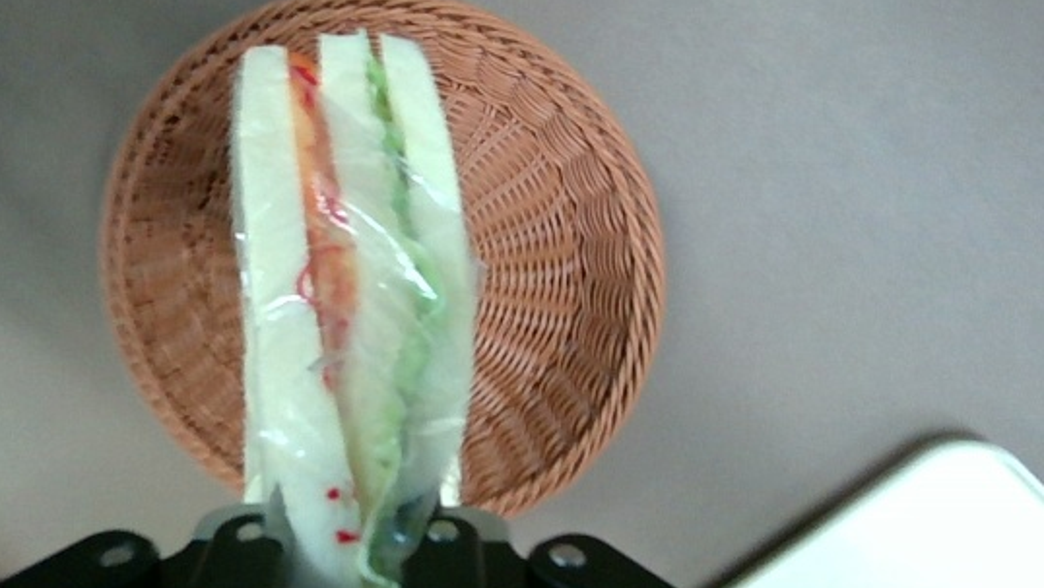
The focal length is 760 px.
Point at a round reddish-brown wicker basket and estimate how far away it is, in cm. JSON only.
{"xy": [563, 224], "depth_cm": 40.6}
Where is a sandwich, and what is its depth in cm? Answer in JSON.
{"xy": [356, 262], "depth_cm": 12.9}
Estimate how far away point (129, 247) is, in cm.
40.7
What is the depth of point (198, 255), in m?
0.437
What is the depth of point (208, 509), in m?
0.494
